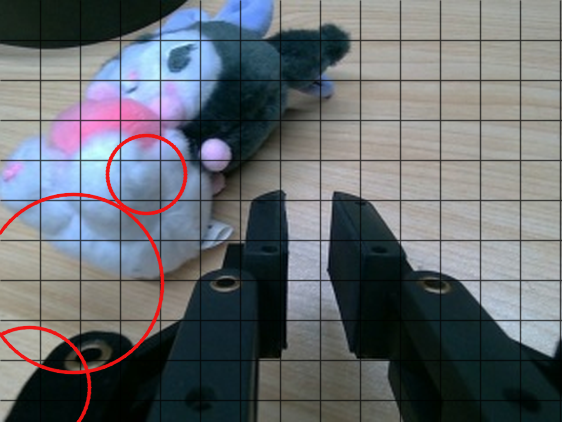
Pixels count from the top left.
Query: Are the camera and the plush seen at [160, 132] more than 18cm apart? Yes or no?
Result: no
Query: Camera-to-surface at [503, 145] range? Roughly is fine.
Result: 16cm from the camera.
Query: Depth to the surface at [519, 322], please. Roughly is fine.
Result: 12cm.
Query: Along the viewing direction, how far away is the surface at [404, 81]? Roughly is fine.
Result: Roughly 18cm from the viewpoint.
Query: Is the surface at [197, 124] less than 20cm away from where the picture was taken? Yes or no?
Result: yes
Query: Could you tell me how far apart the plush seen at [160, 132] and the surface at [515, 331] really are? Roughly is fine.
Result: roughly 12cm
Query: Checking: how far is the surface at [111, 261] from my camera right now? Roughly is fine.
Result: It's 12cm away.
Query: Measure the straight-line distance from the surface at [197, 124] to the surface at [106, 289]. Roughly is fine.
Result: My estimate is 6cm.
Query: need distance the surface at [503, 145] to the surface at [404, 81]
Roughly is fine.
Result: Somewhere around 5cm.
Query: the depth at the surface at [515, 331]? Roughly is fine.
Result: It's 11cm away.
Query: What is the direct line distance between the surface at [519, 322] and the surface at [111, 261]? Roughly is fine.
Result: The distance is about 13cm.
